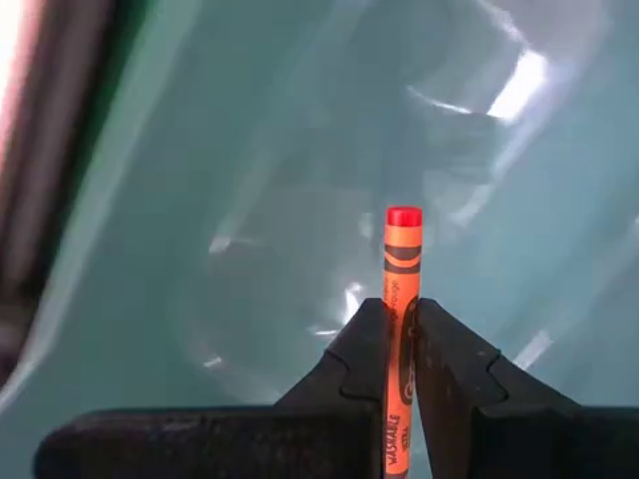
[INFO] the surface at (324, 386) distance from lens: 6.3 centimetres.
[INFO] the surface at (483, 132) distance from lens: 15.8 centimetres.
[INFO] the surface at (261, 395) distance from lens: 20.6 centimetres.
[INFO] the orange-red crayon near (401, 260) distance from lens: 9.6 centimetres.
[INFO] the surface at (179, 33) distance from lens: 15.6 centimetres.
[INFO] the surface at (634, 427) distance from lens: 3.2 centimetres.
